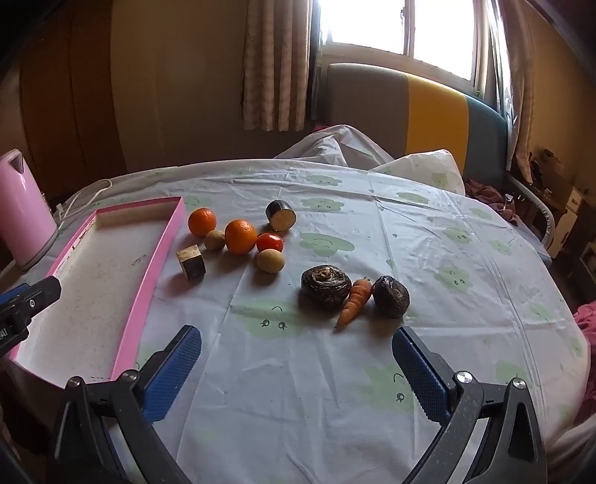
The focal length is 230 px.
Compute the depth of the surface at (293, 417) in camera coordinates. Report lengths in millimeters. 135 mm
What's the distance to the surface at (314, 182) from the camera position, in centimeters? 41.3 cm
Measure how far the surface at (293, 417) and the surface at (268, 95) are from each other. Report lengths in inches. 44.1 in
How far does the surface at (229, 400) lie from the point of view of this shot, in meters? 0.142 m
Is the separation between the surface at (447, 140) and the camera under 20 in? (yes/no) no
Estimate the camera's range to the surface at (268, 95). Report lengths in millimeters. 842 mm
